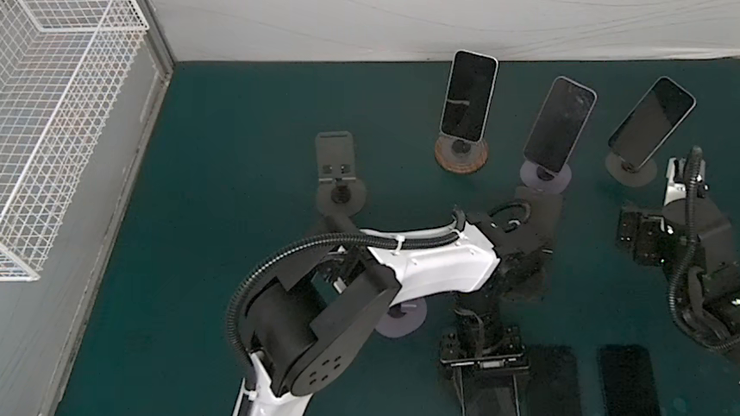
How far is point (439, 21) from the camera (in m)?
1.181
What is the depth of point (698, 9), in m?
1.189
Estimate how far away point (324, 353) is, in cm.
49.6
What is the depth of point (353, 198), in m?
1.053
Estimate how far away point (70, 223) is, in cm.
64.2
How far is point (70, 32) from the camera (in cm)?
82.9
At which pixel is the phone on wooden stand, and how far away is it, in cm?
(477, 71), 100.8 cm
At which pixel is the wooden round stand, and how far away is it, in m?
(459, 158), 1.101 m
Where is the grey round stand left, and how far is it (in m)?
(340, 195), 1.058 m
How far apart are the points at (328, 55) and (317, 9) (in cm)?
10.3
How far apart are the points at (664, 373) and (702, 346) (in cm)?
26.3
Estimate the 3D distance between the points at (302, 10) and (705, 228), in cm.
82.2
